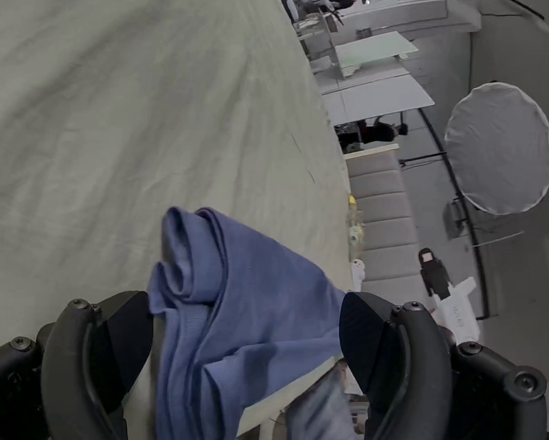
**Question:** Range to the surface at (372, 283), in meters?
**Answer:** 1.119 m

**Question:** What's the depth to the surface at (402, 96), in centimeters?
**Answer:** 270.3 cm

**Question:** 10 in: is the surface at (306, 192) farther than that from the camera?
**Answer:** yes

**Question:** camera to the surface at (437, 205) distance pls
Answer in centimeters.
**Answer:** 652.0 cm

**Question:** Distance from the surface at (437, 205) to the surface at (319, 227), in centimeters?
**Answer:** 795.8 cm

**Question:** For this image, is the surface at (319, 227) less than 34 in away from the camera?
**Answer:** yes

